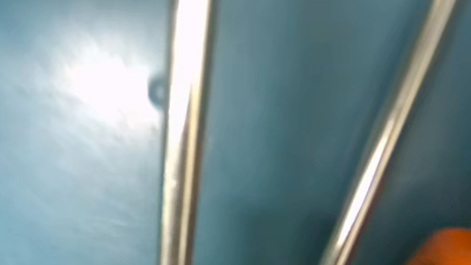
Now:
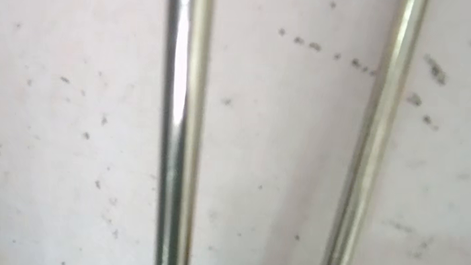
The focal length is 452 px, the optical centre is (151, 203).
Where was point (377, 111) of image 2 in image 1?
moved
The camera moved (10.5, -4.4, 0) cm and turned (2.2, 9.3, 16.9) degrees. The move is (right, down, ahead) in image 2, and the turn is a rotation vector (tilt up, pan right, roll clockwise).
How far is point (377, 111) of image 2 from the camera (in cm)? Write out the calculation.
Match in image 1: it moved, so can't triangulate
Depth ≈ 8.8 cm
